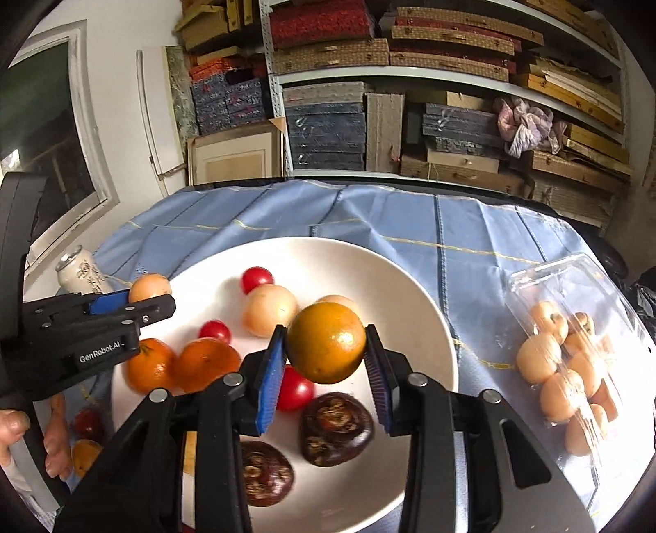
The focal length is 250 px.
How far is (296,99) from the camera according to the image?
3.373ft

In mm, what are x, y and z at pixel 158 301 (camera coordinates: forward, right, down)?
(157, -123, 24)

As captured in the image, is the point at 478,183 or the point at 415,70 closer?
the point at 415,70

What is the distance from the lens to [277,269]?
245 millimetres

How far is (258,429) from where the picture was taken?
0.197 feet

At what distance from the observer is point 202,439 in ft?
0.15

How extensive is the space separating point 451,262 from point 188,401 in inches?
10.87

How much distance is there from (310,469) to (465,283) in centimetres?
22.1

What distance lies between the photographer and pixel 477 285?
0.23 m

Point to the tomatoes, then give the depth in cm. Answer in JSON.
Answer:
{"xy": [257, 279], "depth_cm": 21.8}

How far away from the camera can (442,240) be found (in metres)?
0.30

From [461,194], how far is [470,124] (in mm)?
763

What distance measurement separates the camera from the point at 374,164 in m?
1.14

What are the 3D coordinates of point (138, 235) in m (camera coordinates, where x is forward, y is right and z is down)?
(0.401, -0.373, -0.070)

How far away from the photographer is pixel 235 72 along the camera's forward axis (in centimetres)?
109.5

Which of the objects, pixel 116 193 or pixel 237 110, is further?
pixel 237 110

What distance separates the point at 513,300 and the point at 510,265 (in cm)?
10.8

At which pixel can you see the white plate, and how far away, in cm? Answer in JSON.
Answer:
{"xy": [410, 287], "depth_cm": 18.7}

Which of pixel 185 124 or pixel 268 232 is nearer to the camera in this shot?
pixel 268 232
